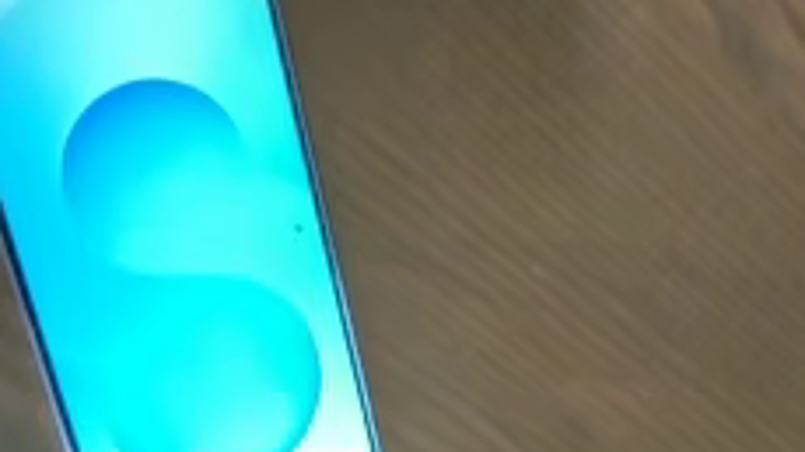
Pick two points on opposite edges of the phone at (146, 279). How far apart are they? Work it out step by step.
Actual size ≈ 6.8 cm
Edge pixels: (26, 308), (326, 238)
Size in the image = sqrt((326 - 26)^2 + (308 - 238)^2) = 308 px
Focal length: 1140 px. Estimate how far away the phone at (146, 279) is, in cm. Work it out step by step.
Depth = focal length * actual size / size in the image = 1140 * 6.8 / 308 = 25.2 cm
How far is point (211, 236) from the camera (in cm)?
25.2
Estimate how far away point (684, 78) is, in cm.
31.5
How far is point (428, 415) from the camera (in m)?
0.297
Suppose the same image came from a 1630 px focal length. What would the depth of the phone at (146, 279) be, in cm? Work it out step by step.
Depth = focal length * actual size / size in the image = 1630 * 6.8 / 308 = 36.0 cm
